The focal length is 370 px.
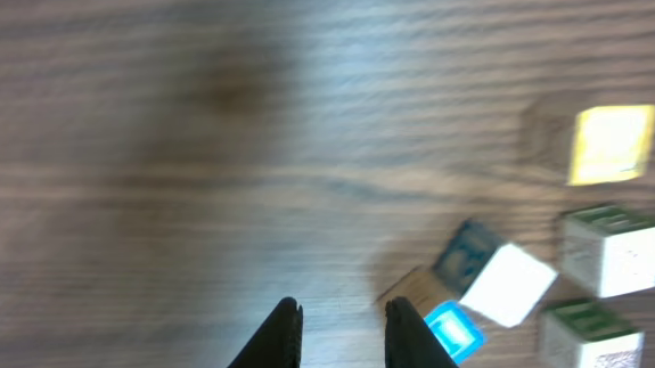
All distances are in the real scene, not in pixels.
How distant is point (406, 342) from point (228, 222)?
105 mm

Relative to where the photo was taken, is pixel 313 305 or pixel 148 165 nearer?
pixel 148 165

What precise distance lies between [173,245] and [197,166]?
0.035 m

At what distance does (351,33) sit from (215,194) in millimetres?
84

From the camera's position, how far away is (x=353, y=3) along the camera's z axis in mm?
142

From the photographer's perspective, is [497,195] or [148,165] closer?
[148,165]

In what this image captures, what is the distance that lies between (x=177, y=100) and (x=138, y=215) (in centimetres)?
4.9

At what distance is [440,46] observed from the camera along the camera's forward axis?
150 mm

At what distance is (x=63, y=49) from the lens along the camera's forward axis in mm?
133

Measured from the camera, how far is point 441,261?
0.577 feet

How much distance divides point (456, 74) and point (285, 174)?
83 millimetres

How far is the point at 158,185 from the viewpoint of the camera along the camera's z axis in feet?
0.489

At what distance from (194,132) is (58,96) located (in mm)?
48

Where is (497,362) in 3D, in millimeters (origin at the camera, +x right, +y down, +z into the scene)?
(93, 98, 198)

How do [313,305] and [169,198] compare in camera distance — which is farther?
[313,305]

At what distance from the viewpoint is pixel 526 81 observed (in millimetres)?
159

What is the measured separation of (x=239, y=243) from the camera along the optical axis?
160mm

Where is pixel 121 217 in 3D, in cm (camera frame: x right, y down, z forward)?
(-8.3, 1.3, 15.0)

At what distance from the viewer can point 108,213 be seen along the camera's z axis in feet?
0.489

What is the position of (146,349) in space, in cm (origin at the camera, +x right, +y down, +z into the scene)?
(-8.1, 7.4, 16.7)

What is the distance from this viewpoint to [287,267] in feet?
0.544
